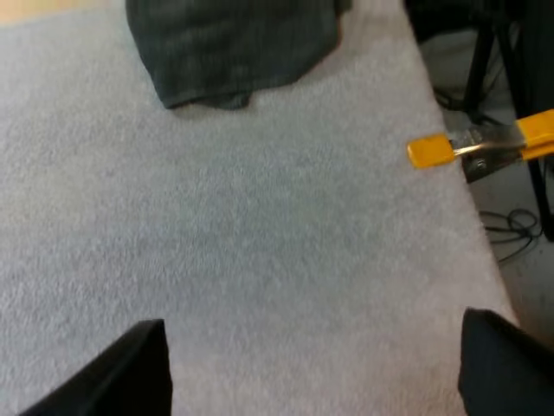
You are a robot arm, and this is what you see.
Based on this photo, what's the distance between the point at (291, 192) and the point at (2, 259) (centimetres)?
24.8 centimetres

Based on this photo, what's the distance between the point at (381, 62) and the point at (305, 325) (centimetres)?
25.5 centimetres

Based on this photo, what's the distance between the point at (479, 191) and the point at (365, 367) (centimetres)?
83.2 centimetres

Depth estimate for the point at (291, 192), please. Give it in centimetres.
43.7 centimetres

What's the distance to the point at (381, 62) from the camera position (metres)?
0.489 metres

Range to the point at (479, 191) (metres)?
1.104 metres

